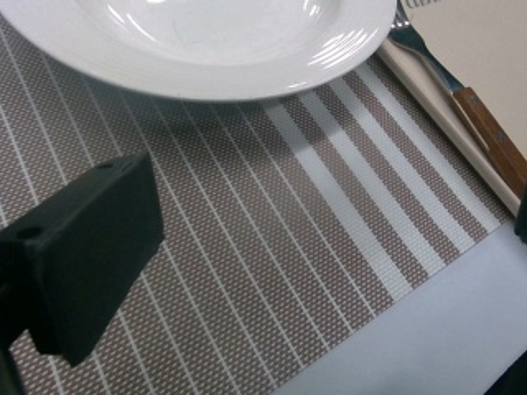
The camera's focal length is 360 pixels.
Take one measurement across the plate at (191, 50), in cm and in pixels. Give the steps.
True size: about 14.8 cm
Opposite edges: (43, 50), (374, 50)
Size in the image = 374 - 43 = 331 px
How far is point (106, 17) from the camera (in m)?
0.185
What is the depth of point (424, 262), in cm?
17.6
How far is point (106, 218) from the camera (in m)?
0.067
